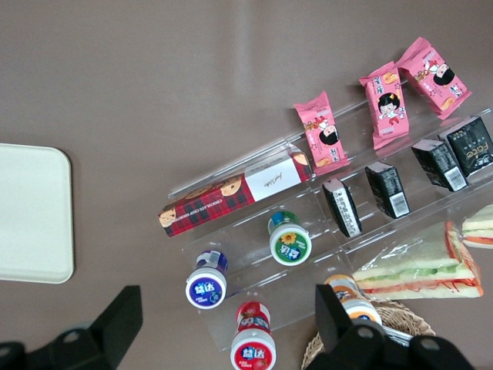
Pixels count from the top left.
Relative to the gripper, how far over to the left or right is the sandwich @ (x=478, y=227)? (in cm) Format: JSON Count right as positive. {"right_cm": 30.5}
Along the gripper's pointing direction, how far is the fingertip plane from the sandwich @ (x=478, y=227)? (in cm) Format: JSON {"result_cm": 22.6}
